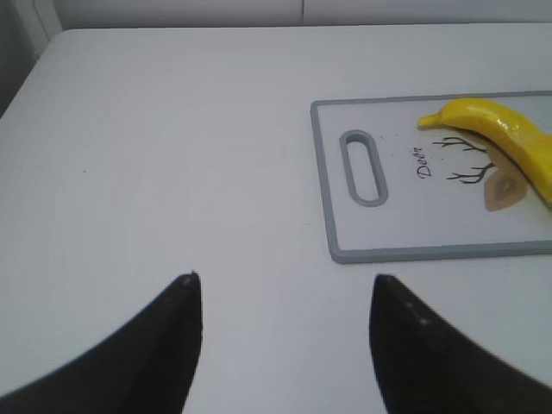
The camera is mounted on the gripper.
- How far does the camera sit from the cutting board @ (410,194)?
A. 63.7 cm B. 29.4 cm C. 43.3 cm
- C. 43.3 cm
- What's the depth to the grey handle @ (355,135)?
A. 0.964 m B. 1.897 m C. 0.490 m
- C. 0.490 m
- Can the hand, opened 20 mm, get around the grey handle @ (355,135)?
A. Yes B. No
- B. No
